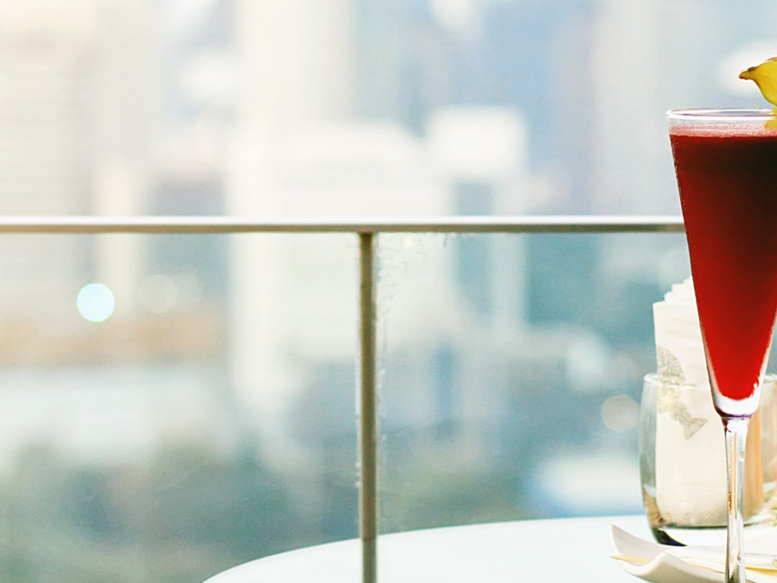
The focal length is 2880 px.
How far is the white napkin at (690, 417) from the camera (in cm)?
147.2
